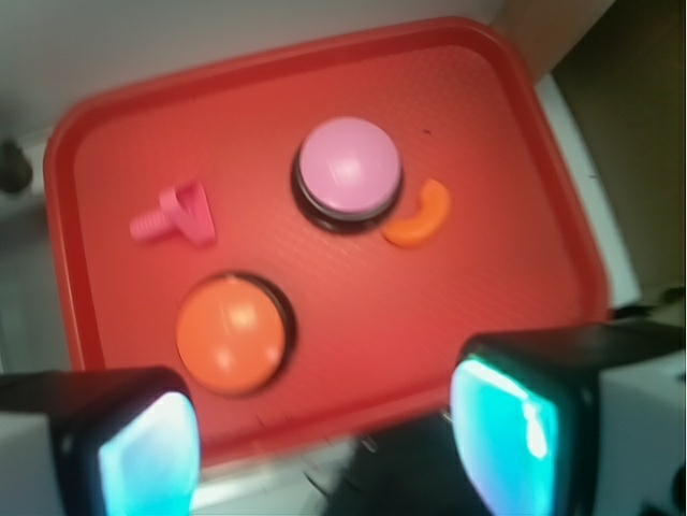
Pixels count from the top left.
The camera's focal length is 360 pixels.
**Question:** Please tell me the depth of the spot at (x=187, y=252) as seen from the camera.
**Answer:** approximately 273mm

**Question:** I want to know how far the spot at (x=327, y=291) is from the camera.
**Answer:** approximately 271mm

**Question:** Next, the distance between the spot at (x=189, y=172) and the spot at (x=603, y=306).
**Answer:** approximately 345mm

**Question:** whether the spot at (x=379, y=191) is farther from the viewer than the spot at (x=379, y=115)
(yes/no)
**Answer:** no

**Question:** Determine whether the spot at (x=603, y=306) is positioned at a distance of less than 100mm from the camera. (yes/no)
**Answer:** no

